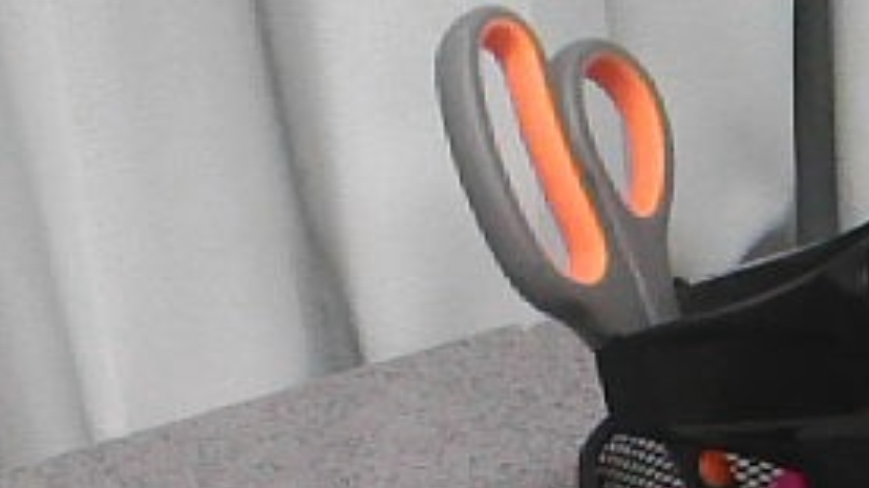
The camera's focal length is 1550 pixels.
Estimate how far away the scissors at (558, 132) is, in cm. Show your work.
Real size ≈ 7.5 cm
Opposite edges: (521, 21), (626, 335)
Apparent size = √((626 − 521)² + (335 − 21)²) = 331 px
Distance = focal length × real size ÷ apparent size = 1550 × 7.5 ÷ 331 = 35.1 cm
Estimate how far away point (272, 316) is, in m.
0.596
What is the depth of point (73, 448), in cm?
59.2
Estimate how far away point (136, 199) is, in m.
0.540
